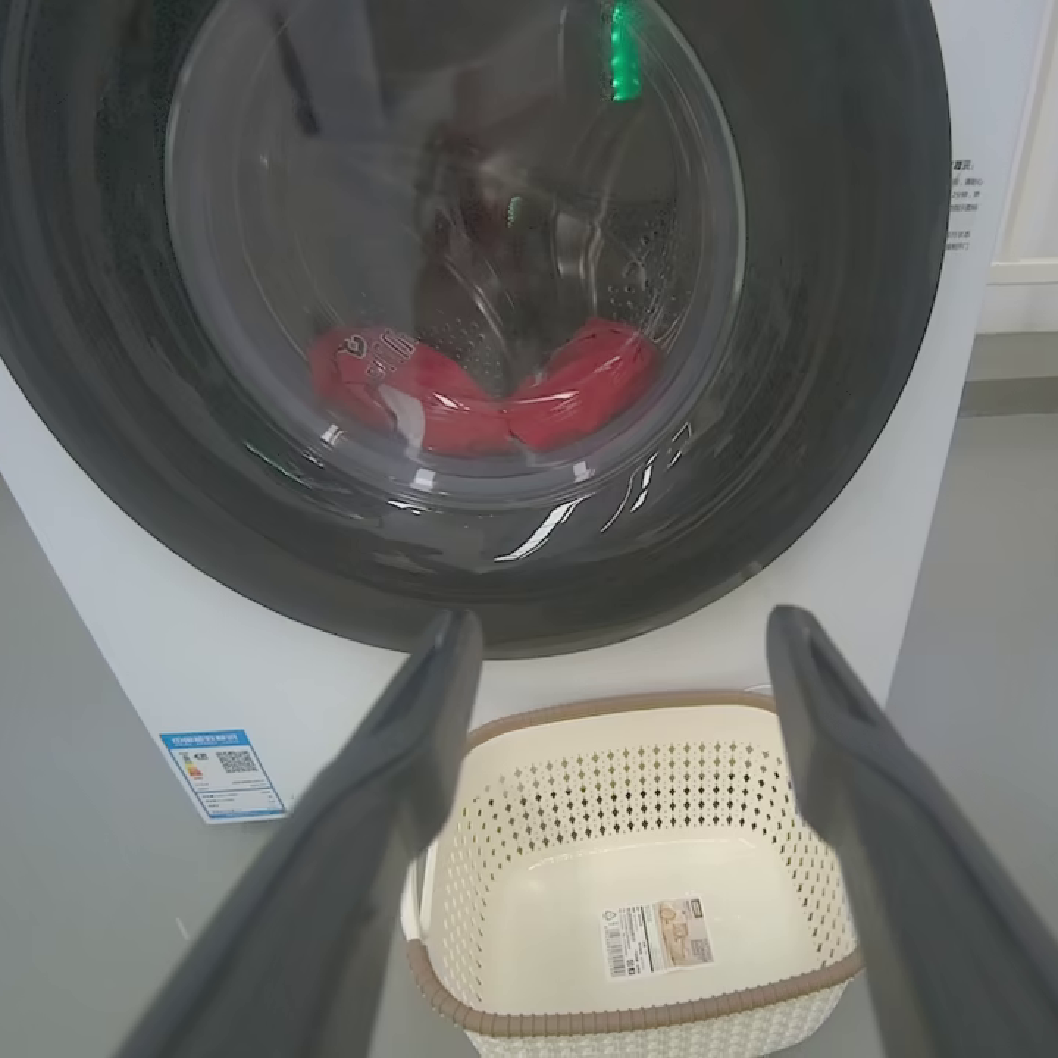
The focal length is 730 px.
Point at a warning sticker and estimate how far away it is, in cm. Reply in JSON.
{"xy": [659, 942], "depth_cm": 51.8}
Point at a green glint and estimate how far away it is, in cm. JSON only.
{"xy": [626, 60], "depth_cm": 36.0}
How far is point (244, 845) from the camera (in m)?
0.612
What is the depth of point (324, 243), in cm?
42.4
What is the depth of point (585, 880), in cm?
56.2
